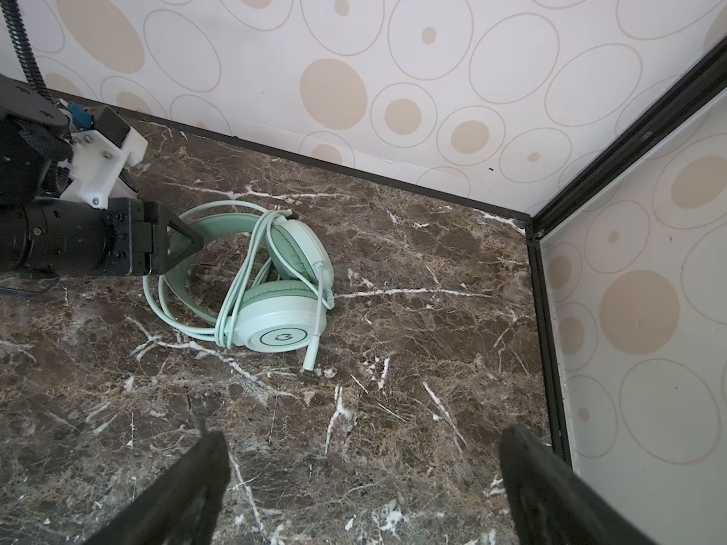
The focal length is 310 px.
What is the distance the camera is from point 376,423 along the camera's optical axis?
37.3 centimetres

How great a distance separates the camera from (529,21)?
0.346 m

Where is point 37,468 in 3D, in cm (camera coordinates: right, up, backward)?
(-31.6, -17.8, -30.3)

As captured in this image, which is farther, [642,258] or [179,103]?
[179,103]

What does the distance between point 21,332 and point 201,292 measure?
184 millimetres

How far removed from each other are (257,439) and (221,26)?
0.491m

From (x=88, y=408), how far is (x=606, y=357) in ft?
2.094

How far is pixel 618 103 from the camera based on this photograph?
0.403 m

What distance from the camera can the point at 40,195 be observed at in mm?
235

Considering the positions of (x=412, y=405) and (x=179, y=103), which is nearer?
(x=412, y=405)

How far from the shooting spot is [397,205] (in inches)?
20.52

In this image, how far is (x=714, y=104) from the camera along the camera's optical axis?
351 mm

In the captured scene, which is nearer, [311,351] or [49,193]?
[49,193]

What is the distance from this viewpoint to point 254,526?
0.313 m

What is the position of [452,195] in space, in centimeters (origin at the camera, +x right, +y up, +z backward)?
(16.4, 13.3, -56.2)

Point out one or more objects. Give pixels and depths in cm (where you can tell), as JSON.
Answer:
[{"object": "mint cord", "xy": [233, 292]}, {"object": "plug", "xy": [311, 359], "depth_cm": 35.5}]

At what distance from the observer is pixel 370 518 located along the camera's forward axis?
33.3cm

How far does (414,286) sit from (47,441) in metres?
0.444
